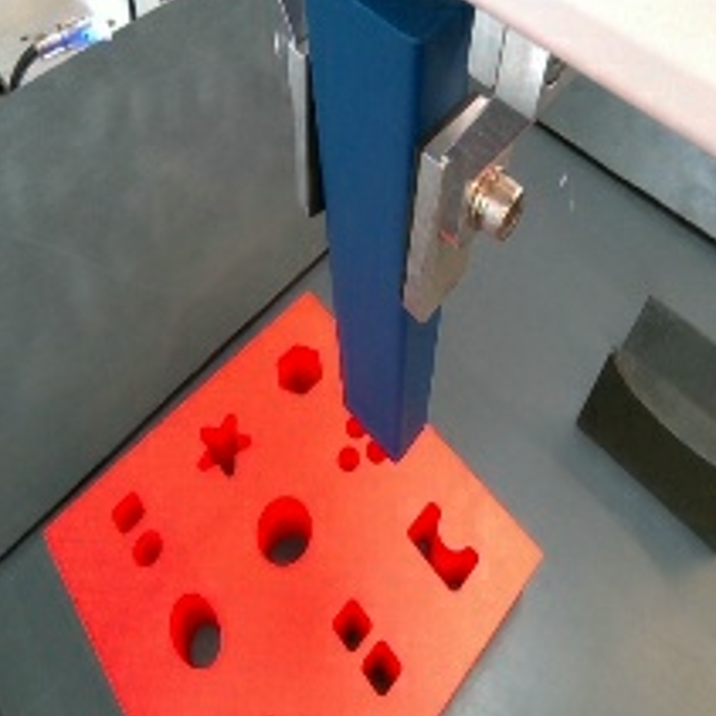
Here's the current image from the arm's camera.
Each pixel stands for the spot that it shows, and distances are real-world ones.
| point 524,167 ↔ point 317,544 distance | 40.1 centimetres. |
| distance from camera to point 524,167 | 58.0 centimetres. |
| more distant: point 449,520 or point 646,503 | Point 646,503. |
